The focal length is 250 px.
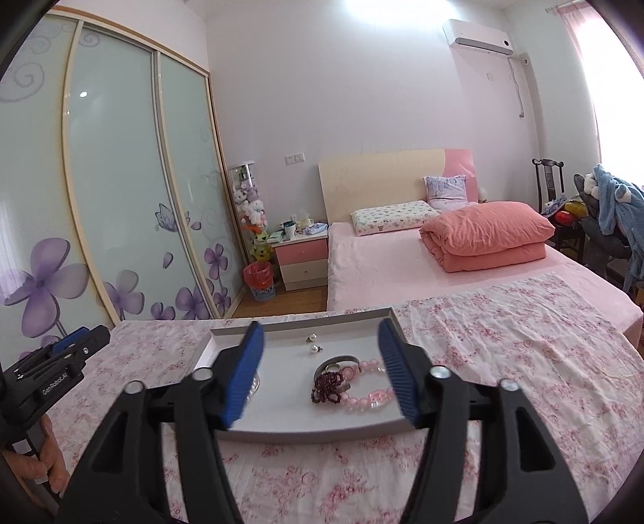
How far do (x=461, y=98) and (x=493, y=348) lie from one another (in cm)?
249.4

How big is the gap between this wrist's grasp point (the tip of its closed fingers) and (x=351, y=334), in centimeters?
27.4

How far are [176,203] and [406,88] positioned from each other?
212.4cm

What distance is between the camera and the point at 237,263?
223.1 cm

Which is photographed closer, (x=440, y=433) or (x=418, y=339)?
(x=440, y=433)

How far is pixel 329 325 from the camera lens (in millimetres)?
395

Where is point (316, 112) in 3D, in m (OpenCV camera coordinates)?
(-0.049, -1.313, 1.915)

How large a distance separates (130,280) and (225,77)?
2.037 m

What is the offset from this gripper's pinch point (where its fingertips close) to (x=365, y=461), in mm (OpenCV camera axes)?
(43, 165, 59)

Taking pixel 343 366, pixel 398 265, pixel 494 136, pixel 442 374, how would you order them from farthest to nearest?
1. pixel 494 136
2. pixel 398 265
3. pixel 343 366
4. pixel 442 374

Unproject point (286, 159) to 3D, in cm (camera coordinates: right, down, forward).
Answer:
(-31.3, -91.3, 209.0)

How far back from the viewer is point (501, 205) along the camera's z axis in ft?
3.531

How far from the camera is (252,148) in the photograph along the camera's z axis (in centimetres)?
205.7

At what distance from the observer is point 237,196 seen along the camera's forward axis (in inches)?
79.93

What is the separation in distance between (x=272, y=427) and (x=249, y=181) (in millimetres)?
2031

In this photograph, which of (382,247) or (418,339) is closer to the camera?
(418,339)

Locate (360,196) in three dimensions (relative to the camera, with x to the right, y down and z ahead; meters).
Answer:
(0.340, -0.563, 2.099)

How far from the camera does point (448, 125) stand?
186.3 centimetres

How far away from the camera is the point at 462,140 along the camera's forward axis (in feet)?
6.230

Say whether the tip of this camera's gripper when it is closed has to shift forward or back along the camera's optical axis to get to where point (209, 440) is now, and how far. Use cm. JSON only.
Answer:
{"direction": "back", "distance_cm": 8.3}

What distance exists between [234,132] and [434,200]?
1.904m

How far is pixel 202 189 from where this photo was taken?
1.744m

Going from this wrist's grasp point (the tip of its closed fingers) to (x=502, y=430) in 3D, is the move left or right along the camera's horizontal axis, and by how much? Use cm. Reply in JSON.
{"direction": "right", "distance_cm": 4.9}

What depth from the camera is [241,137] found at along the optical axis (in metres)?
2.016

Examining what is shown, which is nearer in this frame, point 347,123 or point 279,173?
point 347,123

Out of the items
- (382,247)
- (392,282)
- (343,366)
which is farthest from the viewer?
(382,247)

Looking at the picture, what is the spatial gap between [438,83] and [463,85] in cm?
29.4
